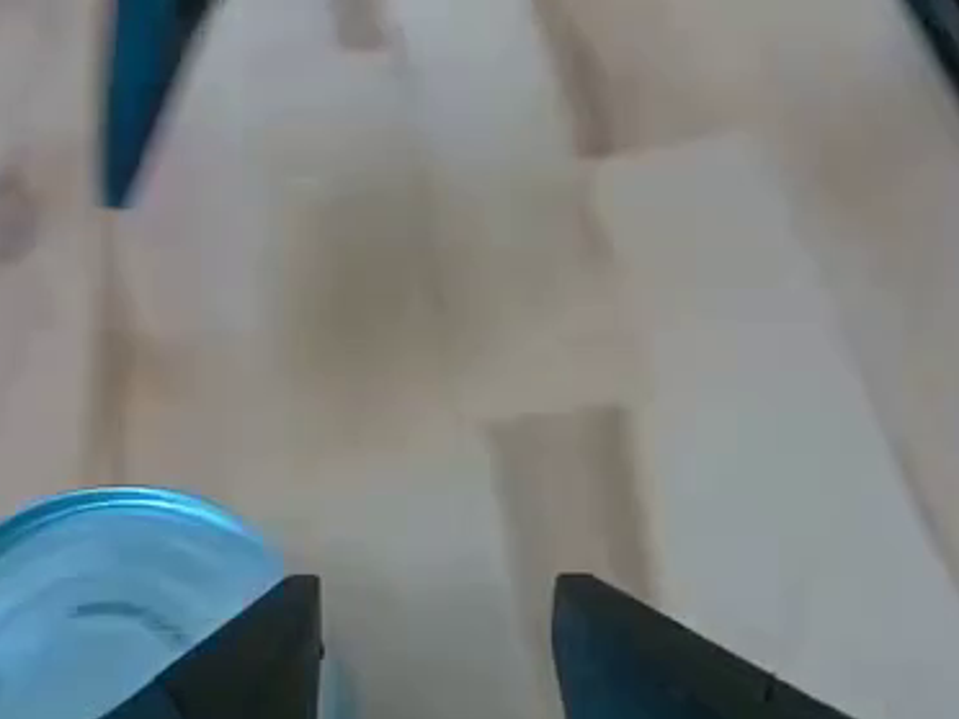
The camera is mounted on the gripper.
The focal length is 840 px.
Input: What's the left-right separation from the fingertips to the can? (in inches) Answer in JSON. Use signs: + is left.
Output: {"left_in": 2.7}
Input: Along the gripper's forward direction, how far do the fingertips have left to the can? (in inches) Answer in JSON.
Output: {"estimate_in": 2.2}
